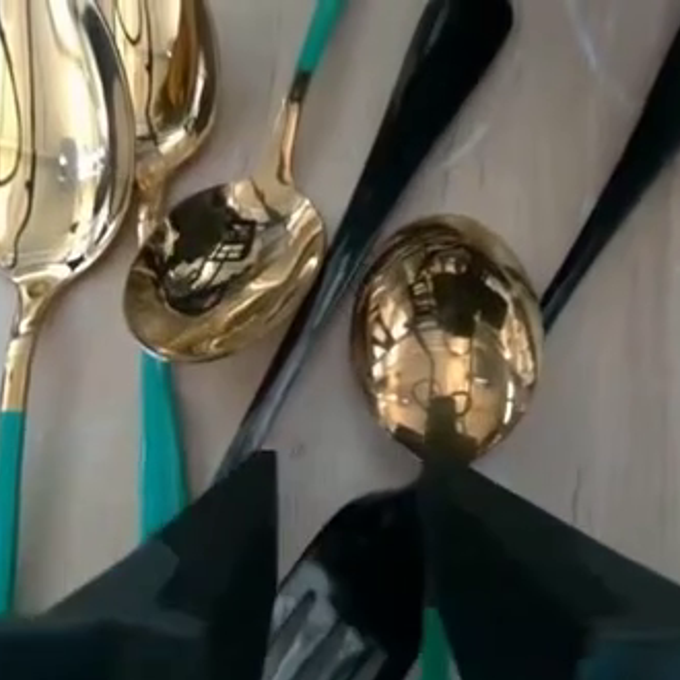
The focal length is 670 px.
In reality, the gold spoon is 3.5 cm wide.
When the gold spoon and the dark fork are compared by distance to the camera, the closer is the gold spoon.
